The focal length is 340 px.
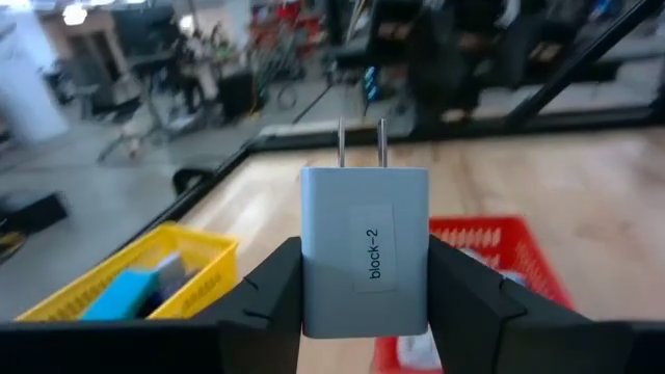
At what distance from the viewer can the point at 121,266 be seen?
317 mm

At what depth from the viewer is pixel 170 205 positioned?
49.4 centimetres

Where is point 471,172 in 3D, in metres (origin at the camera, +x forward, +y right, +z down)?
(0.478, 0.193, -0.025)

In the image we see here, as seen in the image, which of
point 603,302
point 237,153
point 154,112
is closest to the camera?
point 603,302

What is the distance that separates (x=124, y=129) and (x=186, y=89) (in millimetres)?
866

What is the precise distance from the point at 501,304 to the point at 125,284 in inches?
12.23

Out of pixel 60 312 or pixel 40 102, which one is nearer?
pixel 60 312

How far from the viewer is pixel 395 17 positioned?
1.000ft

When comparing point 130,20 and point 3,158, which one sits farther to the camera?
point 3,158

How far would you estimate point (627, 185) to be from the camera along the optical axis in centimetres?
39.0

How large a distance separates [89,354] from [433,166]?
1.681 feet

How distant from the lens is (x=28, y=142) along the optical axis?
4360mm

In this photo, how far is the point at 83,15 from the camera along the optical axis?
153.62 inches

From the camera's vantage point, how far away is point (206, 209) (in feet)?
1.653

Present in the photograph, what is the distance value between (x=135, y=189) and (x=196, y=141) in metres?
1.113

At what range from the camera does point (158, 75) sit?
3.908 m

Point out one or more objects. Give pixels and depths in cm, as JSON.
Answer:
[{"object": "white charger block", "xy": [365, 252], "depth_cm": 8.5}]

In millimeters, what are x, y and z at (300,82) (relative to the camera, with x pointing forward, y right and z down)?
(5490, -568, -1757)
